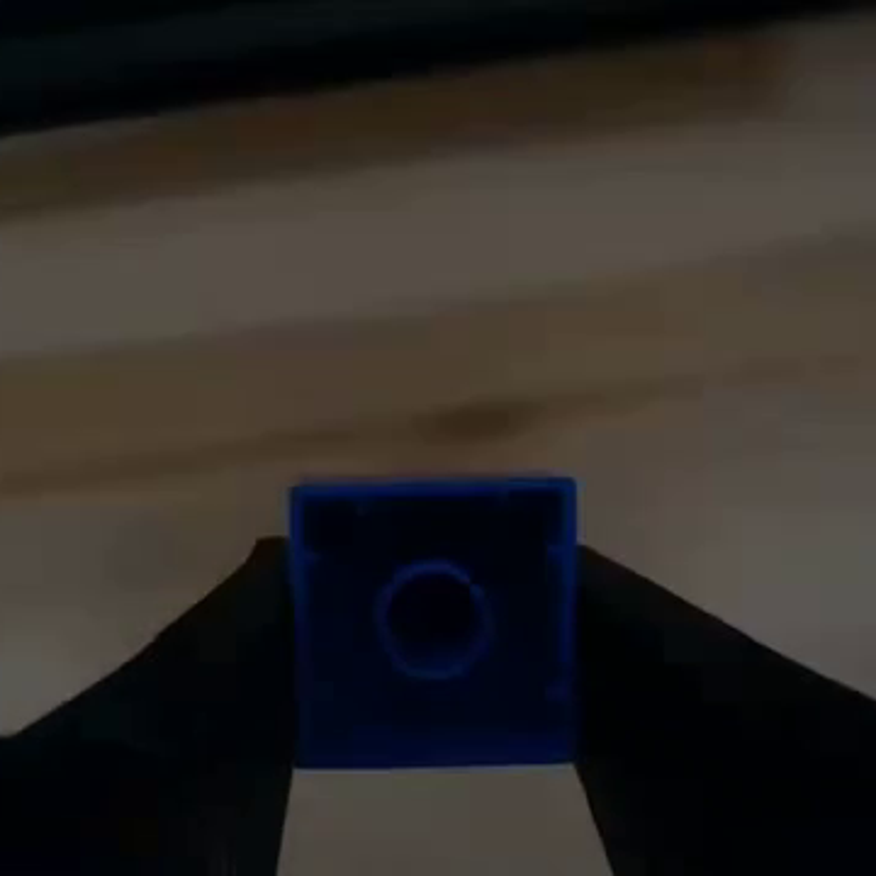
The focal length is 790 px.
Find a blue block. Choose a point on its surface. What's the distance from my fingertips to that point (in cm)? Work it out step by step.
Where the fingertips would meet: at (431, 583), depth ~ 11.0 cm
Blue block: at (431, 560), depth ~ 9.0 cm
Forward = object depth - fingertip depth = 9.0 - 11.0 = -2.0 cm
Right of the fingertips ~ -0.2 cm
Down from the fingertips ~ -0.6 cm
Straight-line distance = sqrt(forward**2 + right**2 + down**2) = sqrt((-2.0)**2 + (-0.2)**2 + (-0.6)**2) = 2.1 cm
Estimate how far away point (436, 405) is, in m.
0.14
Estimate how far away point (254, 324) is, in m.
0.14
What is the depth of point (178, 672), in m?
0.07
